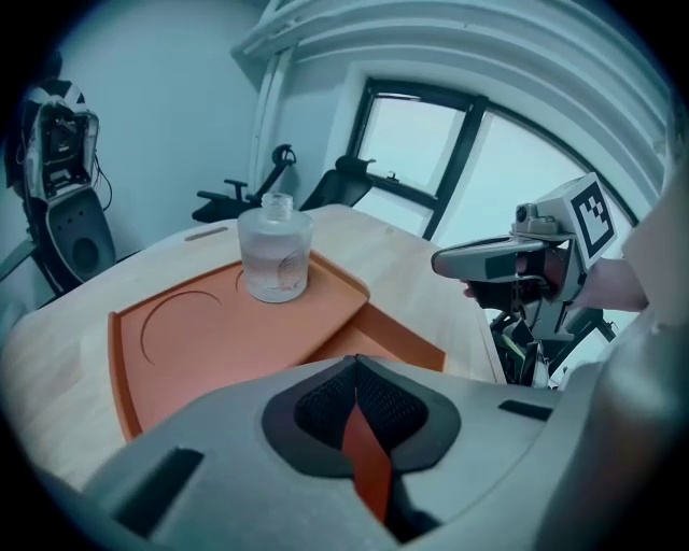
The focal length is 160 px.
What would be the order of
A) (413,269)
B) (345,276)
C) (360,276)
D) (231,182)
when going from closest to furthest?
(345,276)
(360,276)
(413,269)
(231,182)

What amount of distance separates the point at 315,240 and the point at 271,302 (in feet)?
1.005

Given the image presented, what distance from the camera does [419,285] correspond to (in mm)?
380

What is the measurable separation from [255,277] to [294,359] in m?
0.077

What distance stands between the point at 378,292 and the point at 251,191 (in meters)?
1.765

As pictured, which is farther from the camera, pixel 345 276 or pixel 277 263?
pixel 345 276

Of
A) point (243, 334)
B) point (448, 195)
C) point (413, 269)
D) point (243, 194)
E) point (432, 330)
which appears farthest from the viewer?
point (243, 194)

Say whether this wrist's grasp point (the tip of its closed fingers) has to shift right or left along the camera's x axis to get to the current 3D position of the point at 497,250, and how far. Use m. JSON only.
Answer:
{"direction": "right", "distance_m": 0.122}

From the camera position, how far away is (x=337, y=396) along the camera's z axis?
0.079 meters

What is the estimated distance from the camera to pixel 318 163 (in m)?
1.163

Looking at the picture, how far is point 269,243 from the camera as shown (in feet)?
0.364

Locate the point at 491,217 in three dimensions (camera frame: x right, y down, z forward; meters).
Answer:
(1.042, -0.426, 0.935)

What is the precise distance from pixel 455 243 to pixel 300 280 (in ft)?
4.456

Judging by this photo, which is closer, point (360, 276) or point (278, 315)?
point (278, 315)

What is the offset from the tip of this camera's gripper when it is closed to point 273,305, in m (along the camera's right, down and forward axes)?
(-0.080, -0.025, 0.036)

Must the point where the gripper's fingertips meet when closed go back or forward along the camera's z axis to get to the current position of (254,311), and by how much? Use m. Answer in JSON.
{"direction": "forward", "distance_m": 0.024}

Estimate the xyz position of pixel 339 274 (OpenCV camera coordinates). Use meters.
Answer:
(-0.012, -0.001, 0.202)

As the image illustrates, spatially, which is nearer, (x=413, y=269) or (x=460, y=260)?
(x=460, y=260)

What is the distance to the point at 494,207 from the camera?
0.895m

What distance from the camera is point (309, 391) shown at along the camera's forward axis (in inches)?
2.54

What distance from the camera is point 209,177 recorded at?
1179 millimetres

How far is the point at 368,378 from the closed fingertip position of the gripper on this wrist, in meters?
0.025

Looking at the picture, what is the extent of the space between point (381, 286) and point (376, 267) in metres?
0.074

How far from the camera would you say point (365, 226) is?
2.100 ft

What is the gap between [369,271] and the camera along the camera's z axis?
37.1 cm

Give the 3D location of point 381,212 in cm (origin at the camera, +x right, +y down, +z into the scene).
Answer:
(28.5, -56.1, 137.3)

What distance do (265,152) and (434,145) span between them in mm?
1440
